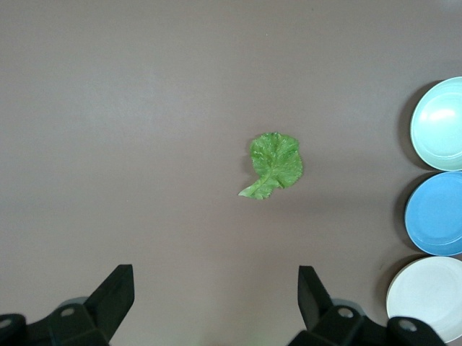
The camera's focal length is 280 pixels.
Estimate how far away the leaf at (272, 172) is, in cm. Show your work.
Physical size: about 14.0 cm
Endpoints: (267, 196), (282, 135)
Apparent size = sqrt((282 - 267)^2 + (196 - 135)^2) = 63 px
Depth = focal length * physical size / apparent size = 280 * 14.0 / 63 = 62.2 cm
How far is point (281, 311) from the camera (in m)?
0.681
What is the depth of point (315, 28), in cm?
57.8
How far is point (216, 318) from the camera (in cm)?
68.2
